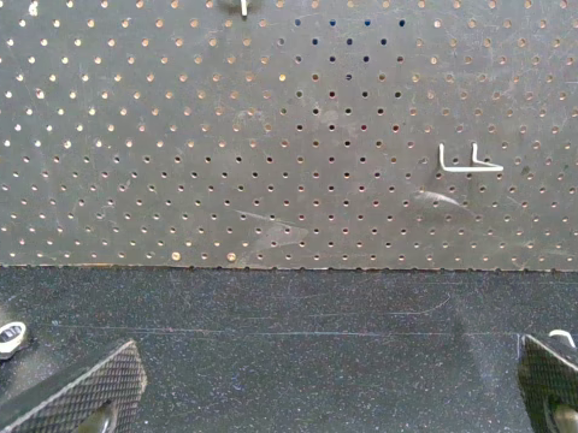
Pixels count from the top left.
From the camera's view, to sweep the small hook seen at (488, 167) away from the gripper, do you sweep to the left? Return JSON.
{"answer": "no"}
Is the pegboard seen at (180, 134) more or less of a hazard to an arm working on the right side of the view than to one on the left? Return JSON.
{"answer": "less"}
